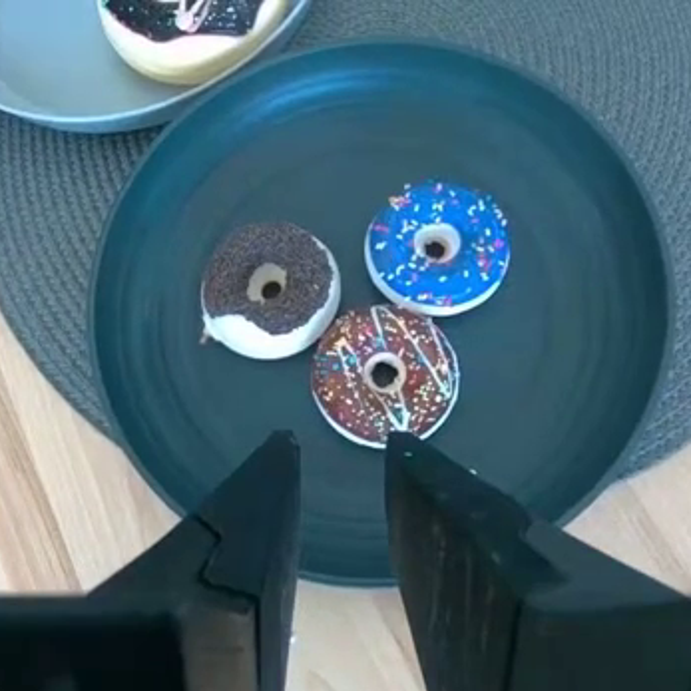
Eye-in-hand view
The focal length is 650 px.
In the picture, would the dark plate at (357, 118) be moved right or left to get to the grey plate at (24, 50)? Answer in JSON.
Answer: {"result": "left"}
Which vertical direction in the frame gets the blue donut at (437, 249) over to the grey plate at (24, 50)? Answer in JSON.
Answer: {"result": "up"}
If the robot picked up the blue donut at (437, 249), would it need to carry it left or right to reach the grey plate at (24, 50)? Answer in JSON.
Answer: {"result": "left"}
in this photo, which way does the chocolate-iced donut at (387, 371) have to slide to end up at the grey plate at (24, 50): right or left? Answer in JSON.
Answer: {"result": "left"}
